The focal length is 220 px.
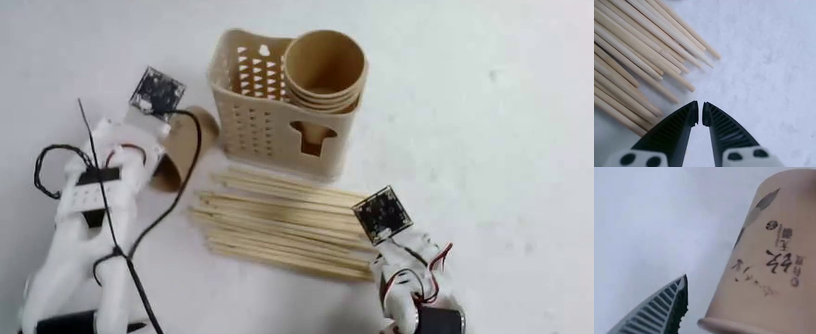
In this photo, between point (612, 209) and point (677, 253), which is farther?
point (612, 209)

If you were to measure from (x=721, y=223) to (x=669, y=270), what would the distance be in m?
0.060

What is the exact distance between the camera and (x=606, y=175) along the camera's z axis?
0.826 ft

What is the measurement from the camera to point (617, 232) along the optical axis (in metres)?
0.227

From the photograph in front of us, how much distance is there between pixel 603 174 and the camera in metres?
0.255

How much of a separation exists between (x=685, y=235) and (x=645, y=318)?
0.106 m

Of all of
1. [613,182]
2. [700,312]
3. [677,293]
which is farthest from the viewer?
[613,182]

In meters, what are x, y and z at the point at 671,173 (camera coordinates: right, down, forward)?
(-0.032, -0.074, 0.212)

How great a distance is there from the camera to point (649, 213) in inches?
8.45

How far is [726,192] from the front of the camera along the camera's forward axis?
0.184 meters

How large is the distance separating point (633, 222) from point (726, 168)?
0.340ft

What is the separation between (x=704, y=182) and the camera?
194mm

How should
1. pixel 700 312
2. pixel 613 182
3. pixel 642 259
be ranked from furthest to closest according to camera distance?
pixel 613 182, pixel 642 259, pixel 700 312

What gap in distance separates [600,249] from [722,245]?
0.135m

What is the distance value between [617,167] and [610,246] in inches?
3.57

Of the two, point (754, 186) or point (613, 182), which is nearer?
point (754, 186)

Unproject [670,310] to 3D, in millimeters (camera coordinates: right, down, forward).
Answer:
(-16, 27, 103)

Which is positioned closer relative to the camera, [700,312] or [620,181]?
[700,312]

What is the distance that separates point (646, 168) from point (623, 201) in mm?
42

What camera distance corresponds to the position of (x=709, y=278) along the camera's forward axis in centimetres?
17.6

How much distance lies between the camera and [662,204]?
0.210 meters

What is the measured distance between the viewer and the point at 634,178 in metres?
0.232

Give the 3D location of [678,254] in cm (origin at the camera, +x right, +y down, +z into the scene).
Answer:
(-2.3, 0.3, 19.2)
